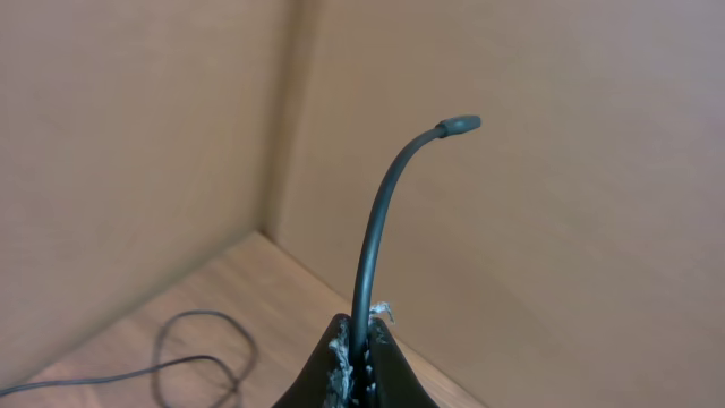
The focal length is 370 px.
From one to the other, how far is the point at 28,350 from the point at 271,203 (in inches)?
16.53

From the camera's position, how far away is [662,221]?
38.0cm

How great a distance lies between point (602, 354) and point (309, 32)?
597mm

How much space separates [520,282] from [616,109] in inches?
9.83

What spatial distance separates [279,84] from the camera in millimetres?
617

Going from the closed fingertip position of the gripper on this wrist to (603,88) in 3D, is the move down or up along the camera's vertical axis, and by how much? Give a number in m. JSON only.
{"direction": "up", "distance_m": 0.149}

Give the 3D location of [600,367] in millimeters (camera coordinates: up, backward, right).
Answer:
(-219, -490, 319)

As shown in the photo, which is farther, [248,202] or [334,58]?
[248,202]

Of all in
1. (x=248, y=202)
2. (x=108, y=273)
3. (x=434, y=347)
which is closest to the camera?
(x=108, y=273)

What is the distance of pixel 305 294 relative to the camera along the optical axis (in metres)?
0.722

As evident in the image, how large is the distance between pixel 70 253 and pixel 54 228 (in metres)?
0.052

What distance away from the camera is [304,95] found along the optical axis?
0.583 metres

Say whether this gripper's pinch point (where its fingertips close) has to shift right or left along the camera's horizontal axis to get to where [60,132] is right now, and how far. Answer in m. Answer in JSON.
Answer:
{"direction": "left", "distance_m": 0.313}

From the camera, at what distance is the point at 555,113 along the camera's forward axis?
0.395 metres

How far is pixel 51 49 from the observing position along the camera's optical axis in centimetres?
33.2

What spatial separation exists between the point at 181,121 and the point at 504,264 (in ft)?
1.587

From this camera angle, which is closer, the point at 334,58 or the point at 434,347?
the point at 334,58

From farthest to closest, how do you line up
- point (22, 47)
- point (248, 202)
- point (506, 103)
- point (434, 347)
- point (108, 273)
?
point (248, 202), point (434, 347), point (108, 273), point (506, 103), point (22, 47)

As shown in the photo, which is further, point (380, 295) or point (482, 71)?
point (380, 295)

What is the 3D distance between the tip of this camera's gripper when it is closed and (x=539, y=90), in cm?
38.8

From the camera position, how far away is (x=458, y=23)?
41.1 cm

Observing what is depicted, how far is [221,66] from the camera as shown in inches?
19.82

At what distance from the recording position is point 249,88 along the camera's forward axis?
0.570 metres

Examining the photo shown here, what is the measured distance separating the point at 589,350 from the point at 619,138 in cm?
29.1

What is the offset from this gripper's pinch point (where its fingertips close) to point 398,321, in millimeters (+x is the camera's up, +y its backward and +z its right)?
(-180, -582, 64)

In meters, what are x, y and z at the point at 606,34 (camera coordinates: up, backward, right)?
(0.160, -0.343, 0.229)

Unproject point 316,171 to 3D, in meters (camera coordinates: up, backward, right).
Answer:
(0.057, -0.635, -0.081)
